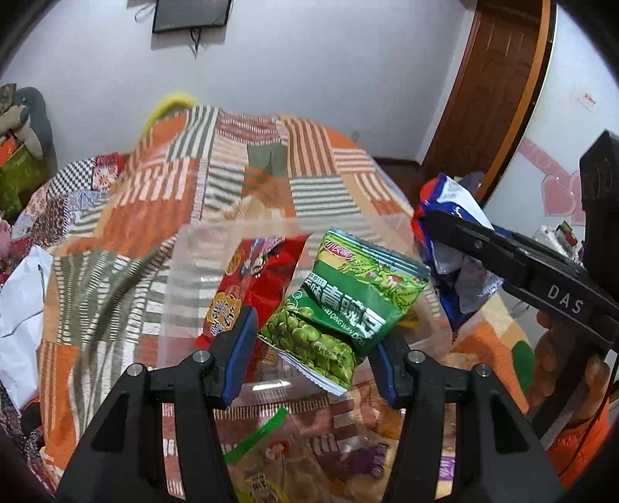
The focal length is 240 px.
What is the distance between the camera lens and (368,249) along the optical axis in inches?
4.12

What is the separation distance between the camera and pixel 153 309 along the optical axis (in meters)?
0.20

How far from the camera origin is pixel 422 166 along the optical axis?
204.9cm

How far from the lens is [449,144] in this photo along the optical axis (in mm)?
1689

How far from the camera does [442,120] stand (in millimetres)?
1671

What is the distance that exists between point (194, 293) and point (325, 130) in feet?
1.94

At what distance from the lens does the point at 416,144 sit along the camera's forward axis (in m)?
1.97

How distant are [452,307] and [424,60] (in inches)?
82.08

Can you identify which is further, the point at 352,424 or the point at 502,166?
the point at 502,166

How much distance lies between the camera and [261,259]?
15.9cm

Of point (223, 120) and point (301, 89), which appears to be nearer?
point (223, 120)

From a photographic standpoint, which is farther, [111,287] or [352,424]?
[111,287]

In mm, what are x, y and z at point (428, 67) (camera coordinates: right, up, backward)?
(958, 1486, -1329)

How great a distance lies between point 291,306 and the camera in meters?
0.10

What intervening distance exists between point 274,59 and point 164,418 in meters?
1.53

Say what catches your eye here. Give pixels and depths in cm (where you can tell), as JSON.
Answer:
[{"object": "red packet", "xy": [255, 279], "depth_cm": 15.2}, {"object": "green pea packet", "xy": [341, 306], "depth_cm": 9.5}, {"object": "clear plastic bin", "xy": [186, 271]}]

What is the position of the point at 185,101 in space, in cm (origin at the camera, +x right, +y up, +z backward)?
(-69.7, 82.5, -100.2)
